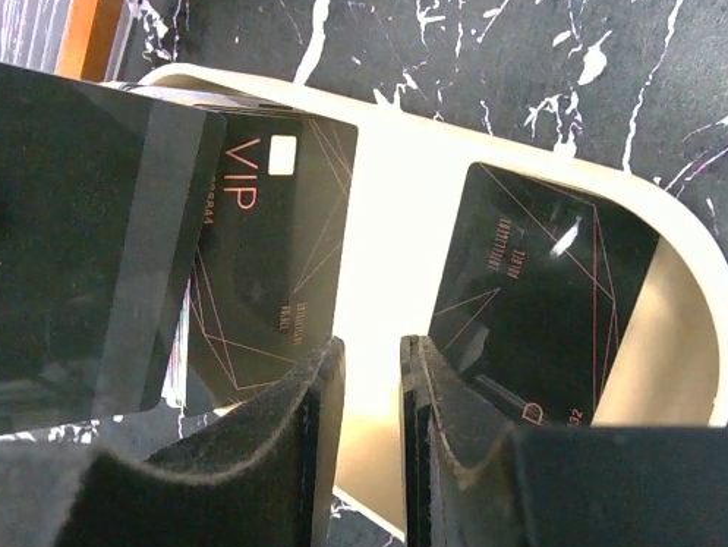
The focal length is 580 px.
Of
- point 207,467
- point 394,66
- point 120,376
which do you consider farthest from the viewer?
point 394,66

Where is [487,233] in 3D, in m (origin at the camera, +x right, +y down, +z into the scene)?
(0.034, -0.011, 0.160)

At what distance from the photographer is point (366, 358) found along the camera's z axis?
7.64 inches

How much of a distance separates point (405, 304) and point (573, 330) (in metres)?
0.05

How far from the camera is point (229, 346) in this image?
173 millimetres

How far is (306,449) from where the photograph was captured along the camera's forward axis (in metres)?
0.09

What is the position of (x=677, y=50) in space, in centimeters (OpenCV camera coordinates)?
(7.3, -5.2, 12.9)

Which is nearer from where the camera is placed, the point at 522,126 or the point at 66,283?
the point at 66,283

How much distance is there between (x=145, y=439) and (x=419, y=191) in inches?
8.26

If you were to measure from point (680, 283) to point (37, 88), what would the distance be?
0.477ft

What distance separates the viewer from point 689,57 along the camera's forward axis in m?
0.13

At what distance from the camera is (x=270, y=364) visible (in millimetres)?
187

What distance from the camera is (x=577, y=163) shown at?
14.1 centimetres

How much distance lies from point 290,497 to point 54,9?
11.13 inches

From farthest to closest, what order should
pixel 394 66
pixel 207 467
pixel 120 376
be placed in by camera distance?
pixel 394 66
pixel 120 376
pixel 207 467

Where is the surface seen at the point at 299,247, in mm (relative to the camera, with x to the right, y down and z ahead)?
(-20, -8, 180)

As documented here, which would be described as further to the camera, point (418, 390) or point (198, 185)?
point (198, 185)

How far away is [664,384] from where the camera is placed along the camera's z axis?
0.14 metres

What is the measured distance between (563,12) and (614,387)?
9.7 centimetres

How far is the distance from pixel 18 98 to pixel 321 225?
89mm

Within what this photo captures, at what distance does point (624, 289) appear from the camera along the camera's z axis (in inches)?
5.48

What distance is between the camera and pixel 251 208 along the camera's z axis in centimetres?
16.3
